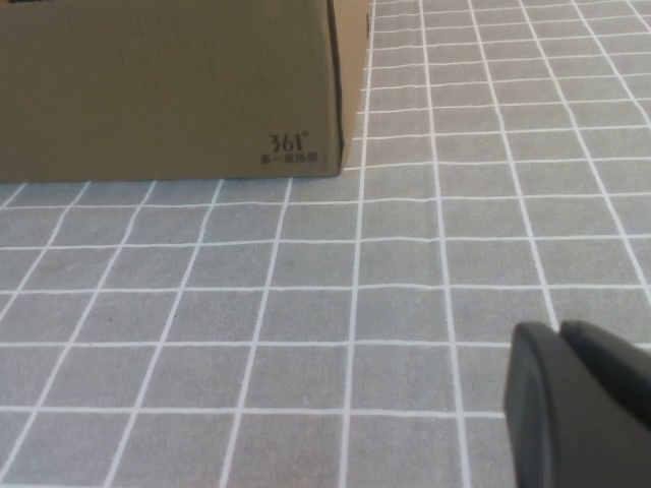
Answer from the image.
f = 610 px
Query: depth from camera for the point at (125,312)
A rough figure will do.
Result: Its depth is about 33 cm.
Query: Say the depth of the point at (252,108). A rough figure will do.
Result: 38 cm from the camera.
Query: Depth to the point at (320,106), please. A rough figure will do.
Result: Close to 38 cm.
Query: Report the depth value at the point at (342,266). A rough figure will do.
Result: 34 cm from the camera.
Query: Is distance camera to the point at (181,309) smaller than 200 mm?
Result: no
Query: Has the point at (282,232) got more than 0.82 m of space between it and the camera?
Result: no
